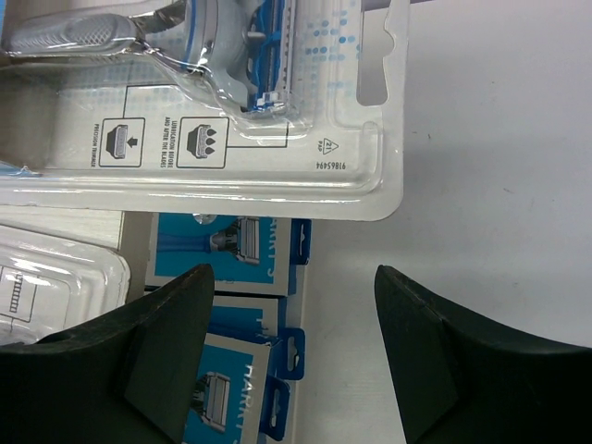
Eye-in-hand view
- Less than 10 centimeters from the camera: is that where the point at (75, 356) is?
- Yes
- How far away does the point at (526, 227) sit from the point where this was shot? Roughly is fine.
- 40 centimeters
- Say which is more distant from the camera: the point at (455, 396) or the point at (214, 425).
- The point at (214, 425)
- Order the point at (425, 49) and the point at (219, 277) by distance to the camera: which is closest?
- The point at (219, 277)
- From the camera, how far is the point at (155, 168)? Roughly is fine.
- 11 centimeters
- Q: distance between the point at (425, 49) and the point at (214, 425)? Roughly is fine.
- 47 centimeters
- How much is the distance from the point at (455, 396) to the point at (75, 356)? Roughly is fine.
- 7 centimeters
